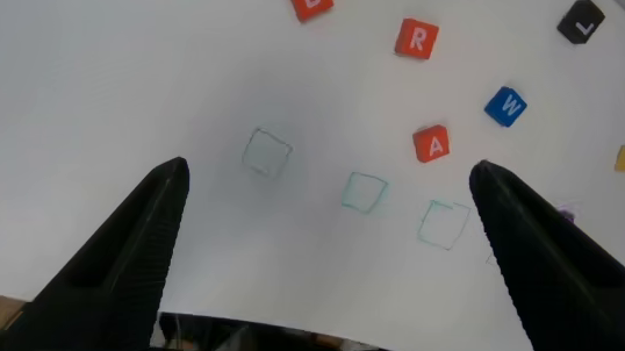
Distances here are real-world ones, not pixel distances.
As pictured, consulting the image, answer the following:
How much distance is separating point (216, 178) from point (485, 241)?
1.103ft

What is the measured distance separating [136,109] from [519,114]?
37.5 centimetres

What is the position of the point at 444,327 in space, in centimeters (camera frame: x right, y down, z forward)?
(17.9, 20.7, 51.2)

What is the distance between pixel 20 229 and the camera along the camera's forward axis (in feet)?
1.07

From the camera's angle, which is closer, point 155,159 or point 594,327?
point 594,327

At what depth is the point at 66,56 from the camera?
0.29 metres

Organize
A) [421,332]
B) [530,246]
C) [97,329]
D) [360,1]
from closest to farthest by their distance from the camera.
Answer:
[97,329] → [530,246] → [360,1] → [421,332]

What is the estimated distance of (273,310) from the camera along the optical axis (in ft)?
1.41

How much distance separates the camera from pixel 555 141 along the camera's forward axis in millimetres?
441

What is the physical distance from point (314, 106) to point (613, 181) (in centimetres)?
41.1

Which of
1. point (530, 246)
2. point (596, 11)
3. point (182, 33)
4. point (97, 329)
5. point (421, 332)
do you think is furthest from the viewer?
point (421, 332)

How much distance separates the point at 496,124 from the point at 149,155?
0.36m

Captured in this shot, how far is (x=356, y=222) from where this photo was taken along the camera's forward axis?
16.28 inches

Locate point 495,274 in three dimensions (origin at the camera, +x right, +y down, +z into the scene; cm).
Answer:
(24.1, 13.1, 49.9)

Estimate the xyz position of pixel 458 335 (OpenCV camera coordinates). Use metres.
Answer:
(0.203, 0.223, 0.525)

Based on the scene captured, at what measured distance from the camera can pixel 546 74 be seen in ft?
1.33

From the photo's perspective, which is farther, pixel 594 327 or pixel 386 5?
pixel 386 5

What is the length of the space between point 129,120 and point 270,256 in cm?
19.5

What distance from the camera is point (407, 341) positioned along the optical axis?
19.82 inches

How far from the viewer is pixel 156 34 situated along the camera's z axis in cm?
30.2

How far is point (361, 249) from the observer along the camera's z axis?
0.43 metres

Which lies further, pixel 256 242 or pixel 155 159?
pixel 256 242

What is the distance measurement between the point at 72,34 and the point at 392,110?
0.28 m
